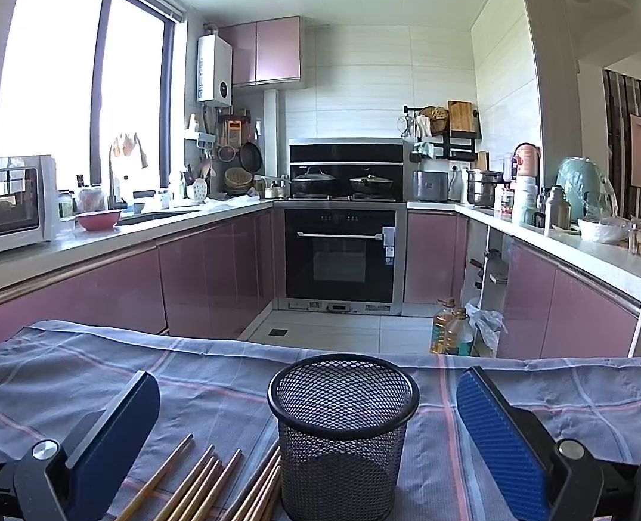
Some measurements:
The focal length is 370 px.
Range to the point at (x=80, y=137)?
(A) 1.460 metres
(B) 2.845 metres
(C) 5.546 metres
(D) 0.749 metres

A

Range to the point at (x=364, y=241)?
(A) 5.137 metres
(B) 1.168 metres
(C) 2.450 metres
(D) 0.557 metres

C

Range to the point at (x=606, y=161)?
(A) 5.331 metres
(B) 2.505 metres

B

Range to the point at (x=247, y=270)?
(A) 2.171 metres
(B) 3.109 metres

A

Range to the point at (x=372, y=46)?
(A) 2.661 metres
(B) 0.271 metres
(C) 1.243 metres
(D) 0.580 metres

A

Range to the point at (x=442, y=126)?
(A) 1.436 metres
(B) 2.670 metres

B

